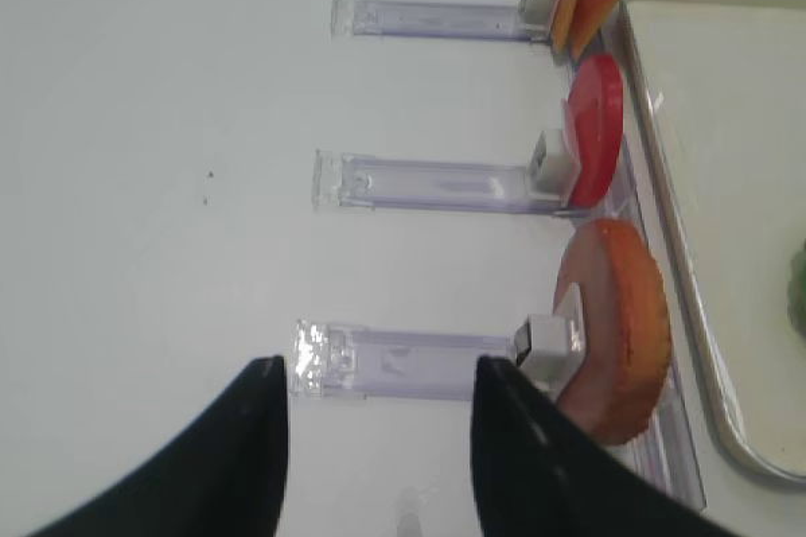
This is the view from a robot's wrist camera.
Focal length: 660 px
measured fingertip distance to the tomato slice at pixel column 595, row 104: 26 cm
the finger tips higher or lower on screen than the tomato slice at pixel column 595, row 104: lower
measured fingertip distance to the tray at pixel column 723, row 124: 39 cm
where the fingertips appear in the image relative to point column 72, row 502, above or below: above
